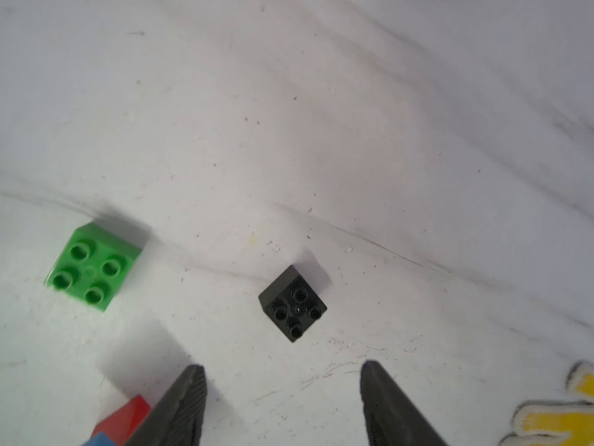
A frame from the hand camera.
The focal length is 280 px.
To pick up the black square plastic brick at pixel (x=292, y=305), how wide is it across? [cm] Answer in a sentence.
Edge to edge, the black square plastic brick at pixel (x=292, y=305) spans 4 cm.
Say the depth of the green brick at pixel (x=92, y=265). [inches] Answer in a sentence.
From where the picture was taken, the green brick at pixel (x=92, y=265) is about 6 in away.
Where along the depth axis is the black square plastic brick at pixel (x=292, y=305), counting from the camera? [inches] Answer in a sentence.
The black square plastic brick at pixel (x=292, y=305) is at a depth of 7 in.
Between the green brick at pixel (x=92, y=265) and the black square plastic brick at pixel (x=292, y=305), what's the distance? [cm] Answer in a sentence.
The green brick at pixel (x=92, y=265) and the black square plastic brick at pixel (x=292, y=305) are 11 cm apart.
